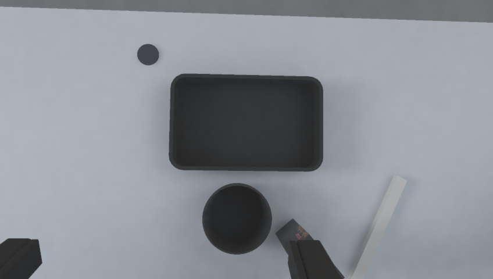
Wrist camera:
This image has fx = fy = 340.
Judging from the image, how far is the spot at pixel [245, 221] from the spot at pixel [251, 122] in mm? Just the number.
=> 99
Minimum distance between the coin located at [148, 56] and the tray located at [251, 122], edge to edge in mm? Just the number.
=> 33
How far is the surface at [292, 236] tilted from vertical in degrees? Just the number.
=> 0
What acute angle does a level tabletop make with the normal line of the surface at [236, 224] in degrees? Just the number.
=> 90
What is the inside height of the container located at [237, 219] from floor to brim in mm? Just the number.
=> 38
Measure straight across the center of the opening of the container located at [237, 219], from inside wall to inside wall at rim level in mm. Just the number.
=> 59
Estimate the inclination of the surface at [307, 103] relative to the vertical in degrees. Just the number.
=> 90
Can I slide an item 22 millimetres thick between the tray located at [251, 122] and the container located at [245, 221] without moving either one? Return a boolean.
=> false
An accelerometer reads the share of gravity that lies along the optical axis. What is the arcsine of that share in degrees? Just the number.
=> 86
